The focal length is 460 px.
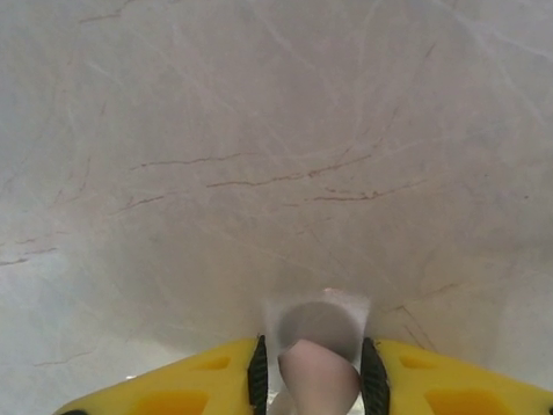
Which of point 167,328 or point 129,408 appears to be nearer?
point 129,408

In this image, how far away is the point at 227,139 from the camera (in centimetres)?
7.8

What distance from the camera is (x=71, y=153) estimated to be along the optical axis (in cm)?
8.5

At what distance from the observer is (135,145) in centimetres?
8.1

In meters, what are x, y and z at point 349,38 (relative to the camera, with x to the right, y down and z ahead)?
(0.011, -0.025, 0.067)

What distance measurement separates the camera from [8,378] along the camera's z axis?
0.376ft

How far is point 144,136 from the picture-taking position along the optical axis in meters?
0.080

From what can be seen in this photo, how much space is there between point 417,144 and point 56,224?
0.230 ft

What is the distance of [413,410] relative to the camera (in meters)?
0.062

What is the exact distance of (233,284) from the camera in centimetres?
9.0

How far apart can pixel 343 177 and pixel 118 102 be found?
4.0 cm

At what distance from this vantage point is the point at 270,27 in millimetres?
69

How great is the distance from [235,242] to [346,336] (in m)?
0.029

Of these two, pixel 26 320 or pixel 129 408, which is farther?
pixel 26 320

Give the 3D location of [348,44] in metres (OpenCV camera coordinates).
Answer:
(0.011, -0.025, 0.067)

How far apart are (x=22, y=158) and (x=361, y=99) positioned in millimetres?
63

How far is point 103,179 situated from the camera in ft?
0.281

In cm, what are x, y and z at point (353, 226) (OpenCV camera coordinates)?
(1.4, 0.3, 8.0)

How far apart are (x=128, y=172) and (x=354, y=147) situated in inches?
1.61

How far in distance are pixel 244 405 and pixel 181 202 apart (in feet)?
0.119

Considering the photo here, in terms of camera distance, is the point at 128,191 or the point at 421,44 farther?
the point at 128,191
